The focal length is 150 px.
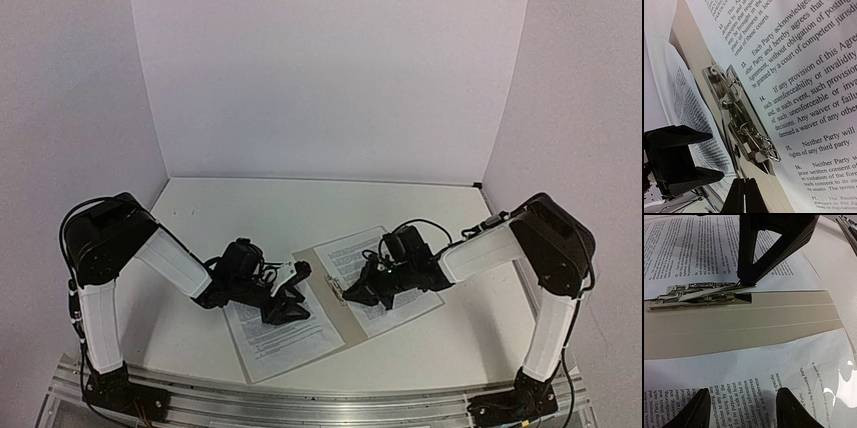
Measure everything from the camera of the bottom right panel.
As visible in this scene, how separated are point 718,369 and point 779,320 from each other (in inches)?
2.89

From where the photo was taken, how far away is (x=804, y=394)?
0.373 feet

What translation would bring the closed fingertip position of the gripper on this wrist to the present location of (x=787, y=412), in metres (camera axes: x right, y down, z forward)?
(0.026, 0.001, -0.019)

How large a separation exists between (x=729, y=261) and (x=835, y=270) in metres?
0.178

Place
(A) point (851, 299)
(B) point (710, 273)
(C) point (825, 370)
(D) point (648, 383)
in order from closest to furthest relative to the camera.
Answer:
(D) point (648, 383), (C) point (825, 370), (B) point (710, 273), (A) point (851, 299)

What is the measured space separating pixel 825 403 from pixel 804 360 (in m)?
0.047

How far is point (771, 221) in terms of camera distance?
11.2 centimetres

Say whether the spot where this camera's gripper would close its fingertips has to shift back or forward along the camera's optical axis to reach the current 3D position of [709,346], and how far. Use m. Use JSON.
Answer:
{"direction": "forward", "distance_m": 0.027}

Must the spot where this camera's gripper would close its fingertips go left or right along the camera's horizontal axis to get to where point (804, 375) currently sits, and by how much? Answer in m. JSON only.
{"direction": "right", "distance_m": 0.053}

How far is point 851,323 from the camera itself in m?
0.166

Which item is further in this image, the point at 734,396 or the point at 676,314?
the point at 676,314

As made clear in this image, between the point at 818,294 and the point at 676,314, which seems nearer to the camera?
the point at 676,314

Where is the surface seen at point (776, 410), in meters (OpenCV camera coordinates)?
(0.020, 0.065, 0.097)

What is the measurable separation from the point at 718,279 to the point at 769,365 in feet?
0.337

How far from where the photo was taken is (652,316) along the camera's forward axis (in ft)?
0.401

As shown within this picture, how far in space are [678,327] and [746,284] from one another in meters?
0.081

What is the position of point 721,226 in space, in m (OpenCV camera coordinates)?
(-0.047, -0.162, 0.219)

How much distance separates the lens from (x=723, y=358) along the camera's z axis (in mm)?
118

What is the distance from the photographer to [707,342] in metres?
0.122

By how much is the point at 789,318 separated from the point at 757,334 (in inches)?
1.53

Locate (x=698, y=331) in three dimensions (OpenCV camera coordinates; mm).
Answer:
(-45, 9, 124)

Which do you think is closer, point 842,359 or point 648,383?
point 648,383

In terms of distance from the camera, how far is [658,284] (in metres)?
0.139

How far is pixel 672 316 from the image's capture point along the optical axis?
12.6cm

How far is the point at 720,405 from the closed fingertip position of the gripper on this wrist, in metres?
0.022

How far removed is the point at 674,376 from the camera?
0.337 feet

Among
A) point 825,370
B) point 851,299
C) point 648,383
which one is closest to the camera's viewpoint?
point 648,383
